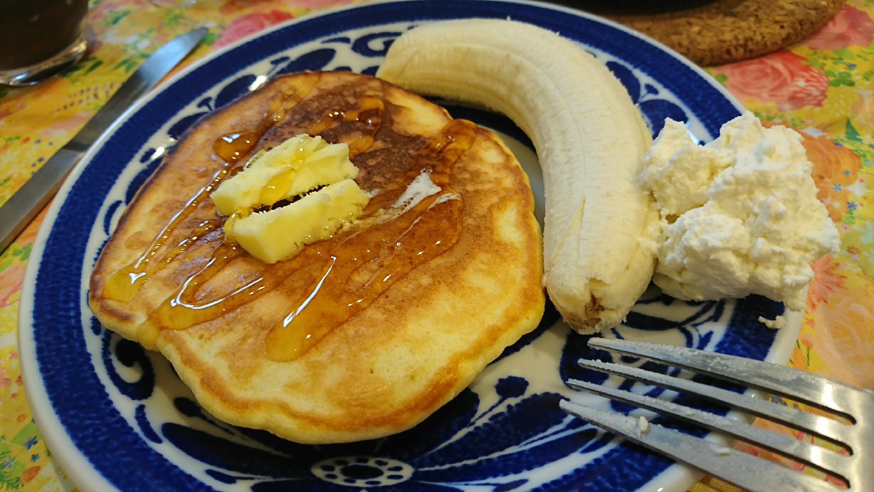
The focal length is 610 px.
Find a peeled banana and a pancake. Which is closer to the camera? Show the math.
Peeled banana: at (563, 143), depth ~ 19.0 cm
Pancake: at (341, 285), depth ~ 15.9 cm
Depths: 15.9 < 19.0
Closer: pancake
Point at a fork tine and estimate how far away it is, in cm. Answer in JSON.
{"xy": [727, 426], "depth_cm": 12.9}
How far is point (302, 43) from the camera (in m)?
0.254
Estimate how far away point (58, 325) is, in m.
0.166
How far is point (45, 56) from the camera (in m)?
0.278
